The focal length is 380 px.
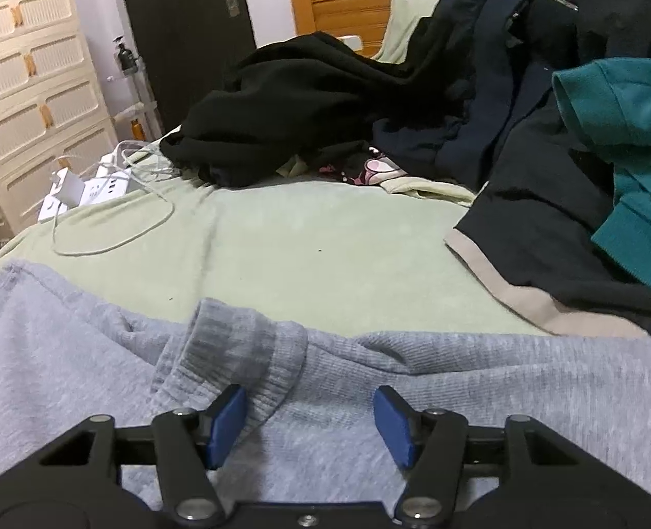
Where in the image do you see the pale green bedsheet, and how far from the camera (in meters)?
(311,244), 0.334 meters

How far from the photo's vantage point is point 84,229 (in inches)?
18.51

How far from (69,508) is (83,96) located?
1935 mm

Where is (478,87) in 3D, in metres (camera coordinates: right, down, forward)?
(0.179, -0.212, 0.393)

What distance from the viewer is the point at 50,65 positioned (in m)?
1.207

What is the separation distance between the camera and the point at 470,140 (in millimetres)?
380

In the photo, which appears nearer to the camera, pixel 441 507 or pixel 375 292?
pixel 441 507

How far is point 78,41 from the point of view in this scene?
1318 millimetres

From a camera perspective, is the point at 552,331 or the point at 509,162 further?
the point at 509,162

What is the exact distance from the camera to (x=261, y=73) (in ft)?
1.589

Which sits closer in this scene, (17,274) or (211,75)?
(17,274)

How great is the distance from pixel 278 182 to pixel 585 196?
36.1cm

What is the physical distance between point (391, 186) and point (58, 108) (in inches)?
64.47

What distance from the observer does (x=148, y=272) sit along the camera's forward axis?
337 mm

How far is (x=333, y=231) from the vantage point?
1.154 ft

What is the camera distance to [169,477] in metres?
0.058

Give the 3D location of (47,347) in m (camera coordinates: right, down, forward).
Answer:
(-0.200, 0.055, 0.219)

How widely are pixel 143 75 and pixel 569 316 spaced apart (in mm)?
2208
